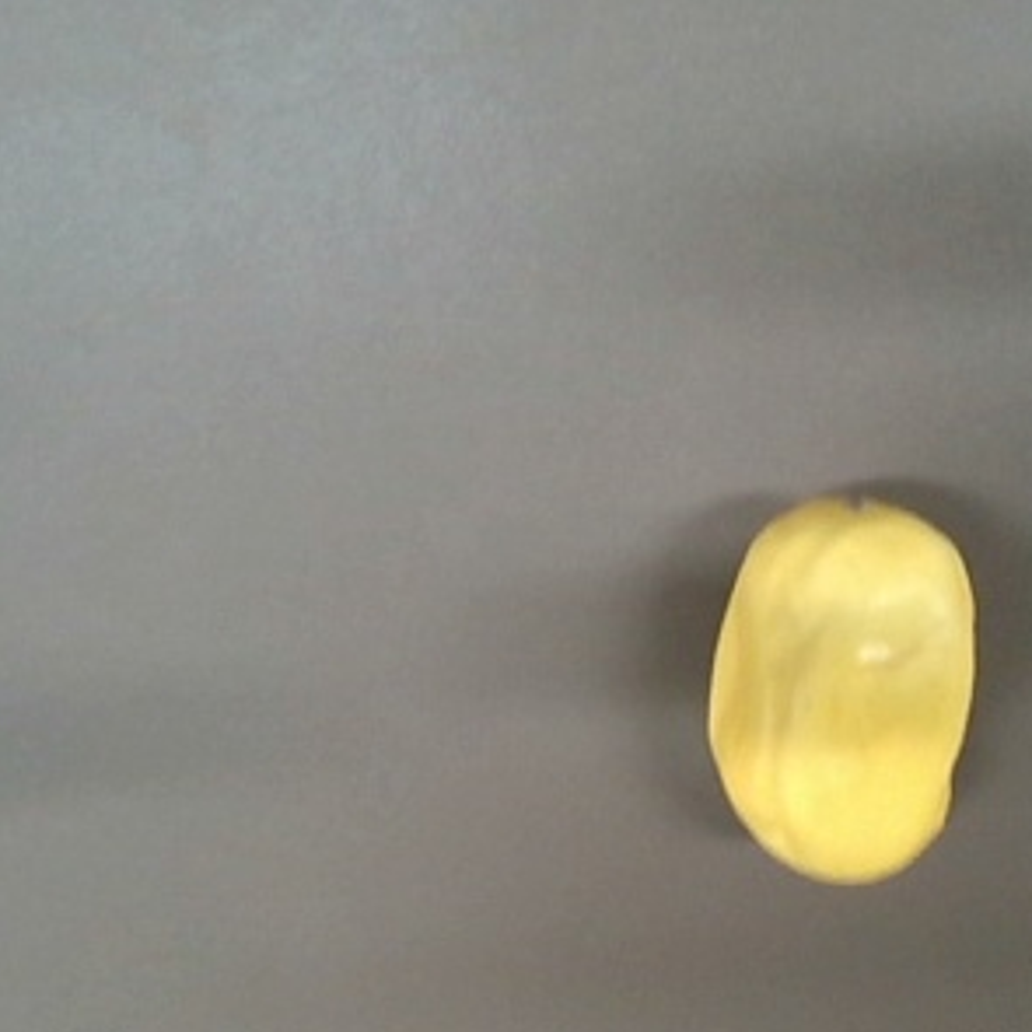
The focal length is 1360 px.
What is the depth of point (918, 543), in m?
0.290
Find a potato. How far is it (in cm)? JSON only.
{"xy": [841, 683], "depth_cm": 28.8}
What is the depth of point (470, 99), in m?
0.304
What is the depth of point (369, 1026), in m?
0.379
